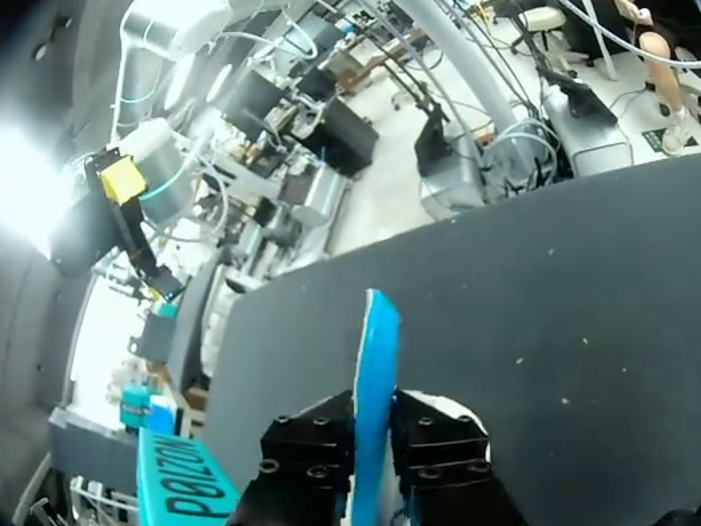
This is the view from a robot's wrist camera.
(1) Let me know the depth of pixel (x=397, y=156).
Solution: About 1901 millimeters.
(2) How do pixel (x=423, y=259) and pixel (x=290, y=375) compare, which is closer to the camera?
Solution: Pixel (x=423, y=259).
(3) Which one is closer to the lens, pixel (x=486, y=84) or pixel (x=255, y=64), in this image?
Solution: Pixel (x=486, y=84).
(4) What distance separates pixel (x=589, y=406) from the camera?
Solution: About 98 millimeters.
(5) In three-dimensional space, how far apart are pixel (x=322, y=335) and pixel (x=397, y=156)?
Solution: About 1833 millimeters.
(6) Measure how far pixel (x=255, y=64) and pixel (x=589, y=406) are from each other.
Solution: About 5941 millimeters.
